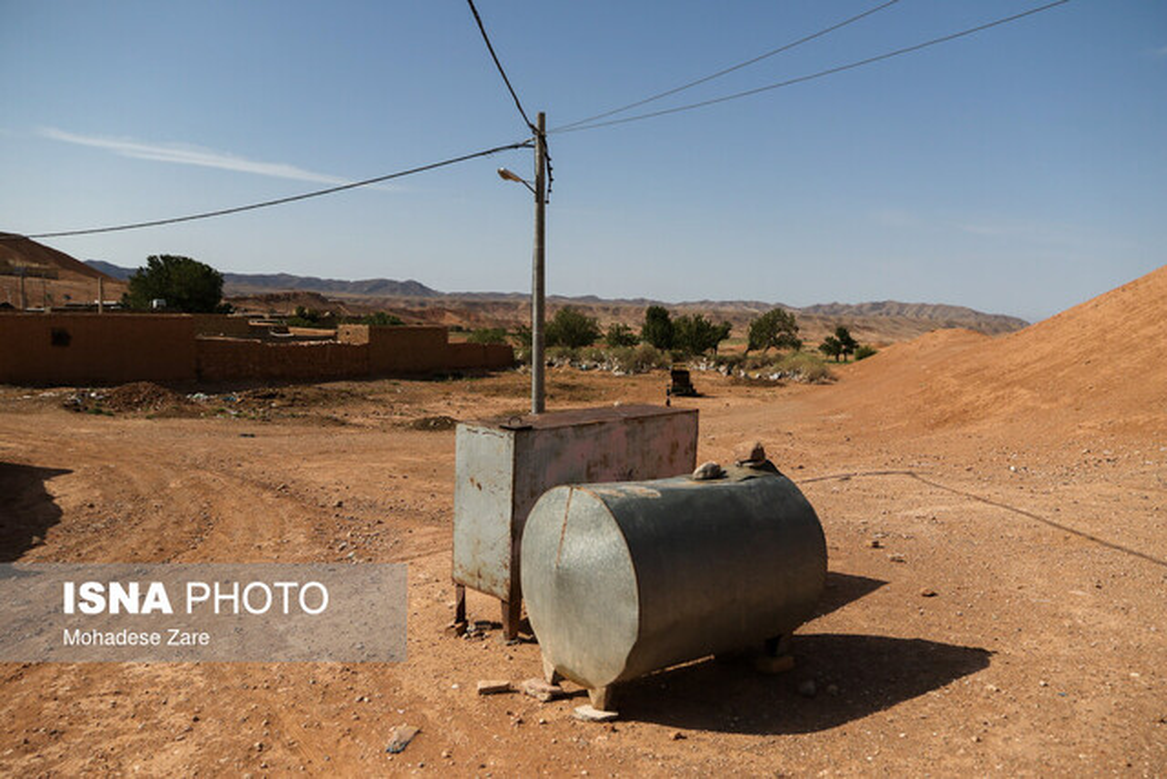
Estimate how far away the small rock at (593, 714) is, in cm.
480.1
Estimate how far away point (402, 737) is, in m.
4.723
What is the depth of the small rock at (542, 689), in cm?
517.6
